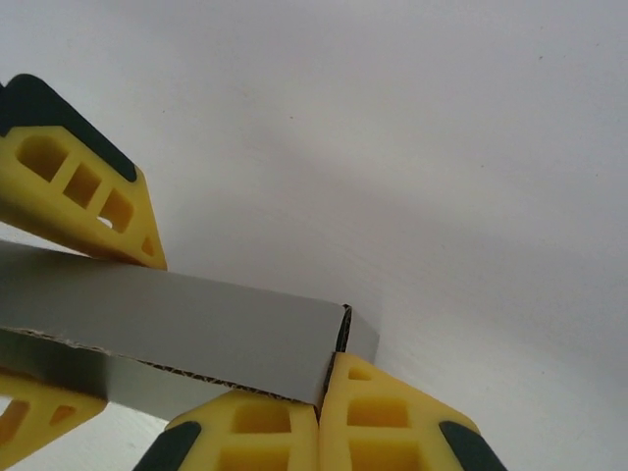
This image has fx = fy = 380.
Say which is nearer to the lens: the surface at (551, 141) or the surface at (209, 322). Answer in a sentence.
The surface at (209, 322) is closer.
What's the z-distance of the surface at (355, 95) from the camera? Answer in a sentence.
It's roughly 23.0 centimeters from the lens.
Based on this photo, what's the distance between the surface at (355, 95) and the surface at (284, 400)? Tell me briefly.
Looks like 19.8 centimeters.
How far back is the surface at (33, 70) relative to the surface at (284, 400), as seen by the camera? Tell me briefly.
Something like 22.9 centimeters.
